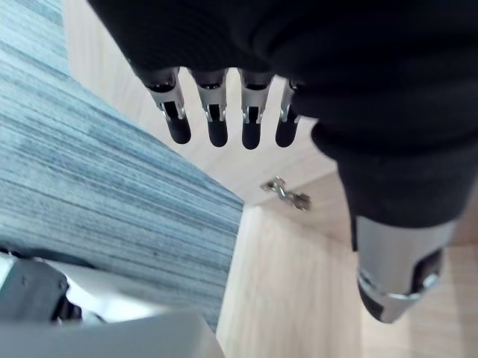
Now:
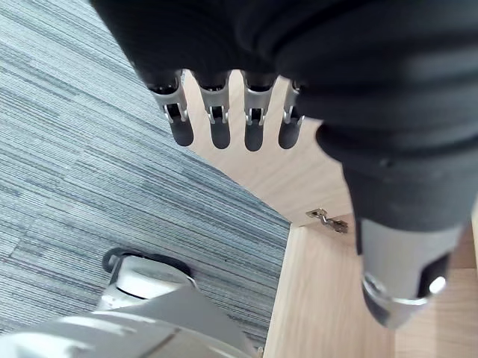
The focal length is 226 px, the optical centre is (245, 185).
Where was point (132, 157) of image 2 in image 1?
[5, 105]
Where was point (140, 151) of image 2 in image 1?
[20, 98]
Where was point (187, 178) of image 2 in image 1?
[98, 141]
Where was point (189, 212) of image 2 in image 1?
[98, 188]
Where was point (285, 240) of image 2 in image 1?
[237, 225]
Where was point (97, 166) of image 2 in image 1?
out of view
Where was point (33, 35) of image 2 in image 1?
out of view
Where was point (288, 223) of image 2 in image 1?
[241, 203]
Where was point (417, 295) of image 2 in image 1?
on the gripper
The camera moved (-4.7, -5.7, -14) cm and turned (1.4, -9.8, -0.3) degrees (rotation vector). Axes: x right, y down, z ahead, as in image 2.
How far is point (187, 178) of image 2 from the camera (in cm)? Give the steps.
In image 1: (98, 141)
Lens distortion: small
Corrected for the turn = (98, 141) rotated by (-1.4, 9.8, 0.3) degrees = (149, 150)
Disparity in x = 149 - 187 = -38 px
Pixels from centre = 149 - 245 = -96 px
Depth = (focal length * move right - pixels from centre * move ahead) / disparity = (226 * (-4.7) - (-96) * (-14)) / (-38) = (-1062.2 - 1344) / (-38) = -2406.2 / (-38) = 63.3 cm
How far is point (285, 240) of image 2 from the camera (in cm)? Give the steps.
In image 1: (237, 225)
Lens distortion: small
Corrected for the turn = (237, 225) rotated by (-1.4, 9.8, 0.3) degrees = (276, 231)
Disparity in x = 276 - 285 = -9 px, too small to triangulate
Estimated depth ~ 68.3 cm
